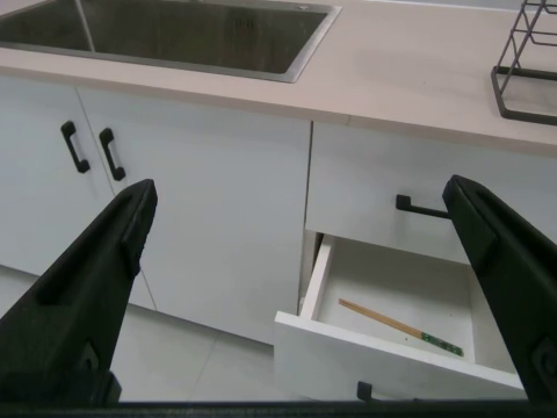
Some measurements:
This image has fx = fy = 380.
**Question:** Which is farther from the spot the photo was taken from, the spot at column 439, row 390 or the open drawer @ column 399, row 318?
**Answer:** the open drawer @ column 399, row 318

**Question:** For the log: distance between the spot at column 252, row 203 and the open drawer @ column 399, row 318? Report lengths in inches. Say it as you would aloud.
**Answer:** fourteen inches

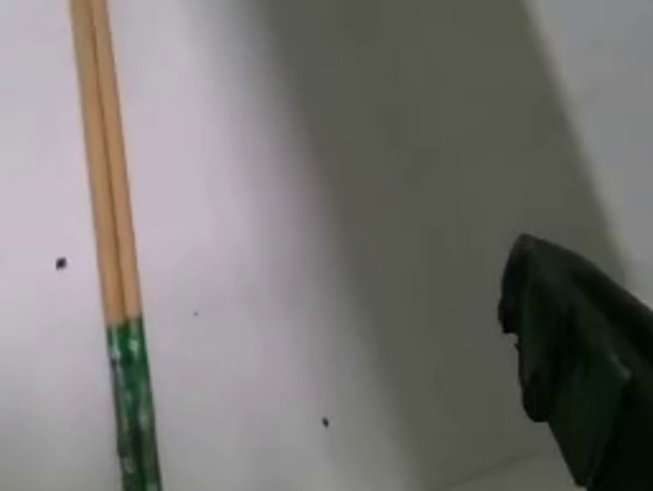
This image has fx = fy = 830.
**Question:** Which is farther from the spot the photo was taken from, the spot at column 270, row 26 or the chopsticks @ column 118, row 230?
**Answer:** the spot at column 270, row 26

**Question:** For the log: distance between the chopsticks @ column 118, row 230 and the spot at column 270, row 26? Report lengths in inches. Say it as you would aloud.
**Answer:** four inches

